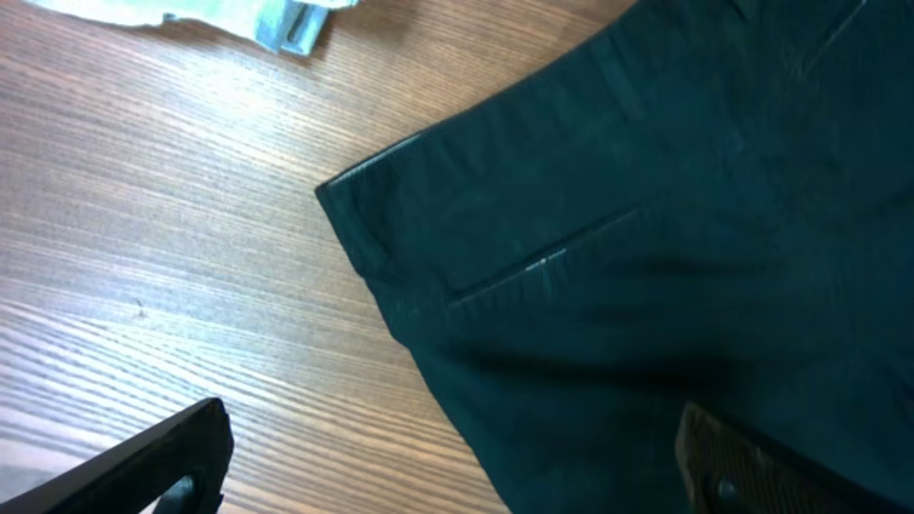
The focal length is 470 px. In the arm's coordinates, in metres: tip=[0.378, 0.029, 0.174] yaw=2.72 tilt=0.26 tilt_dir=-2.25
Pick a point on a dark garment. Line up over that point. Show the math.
Dark garment: pixel (630, 240)
Spot straight below the gripper: (435, 252)
Gap right in the picture ~ 0.118 m
Gap up in the picture ~ 0.007 m
Picture right, in the arm's axes = (cos(yaw), sin(yaw)) = (cos(2.72), sin(2.72)) = (-0.912, 0.409)
Picture up, in the arm's axes = (-sin(yaw), cos(yaw)) = (-0.409, -0.912)
Move = gap right * picture right + gap up * picture up = 0.118 * (-0.912, 0.409) + 0.007 * (-0.409, -0.912) = (-0.110, 0.042) m
New position = tip + move = (0.378, 0.029) + (-0.110, 0.042) = (0.268, 0.071) m
Length of the move = sqrt((-0.110)**2 + 0.042**2) = 0.118 m
Lined up before the move (within 0.02 m)? 0.118 >= 0.02, so no
